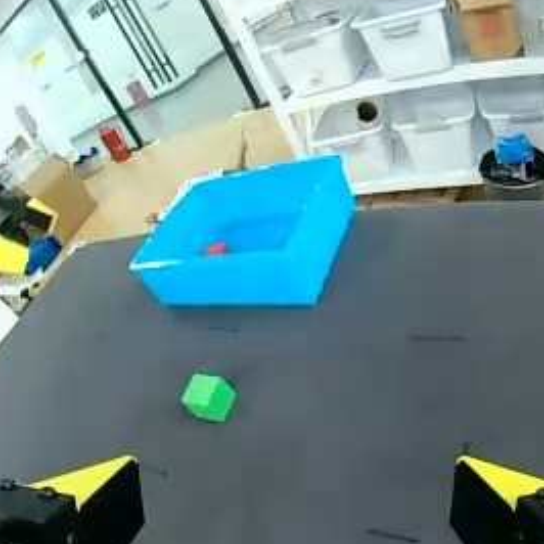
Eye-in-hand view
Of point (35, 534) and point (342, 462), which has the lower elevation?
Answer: point (342, 462)
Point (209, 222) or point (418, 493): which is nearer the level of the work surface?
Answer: point (418, 493)
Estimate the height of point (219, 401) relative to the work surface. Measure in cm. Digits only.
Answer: 1.7
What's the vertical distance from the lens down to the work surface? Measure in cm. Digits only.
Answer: 27.5
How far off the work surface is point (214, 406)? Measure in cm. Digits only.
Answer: 1.9
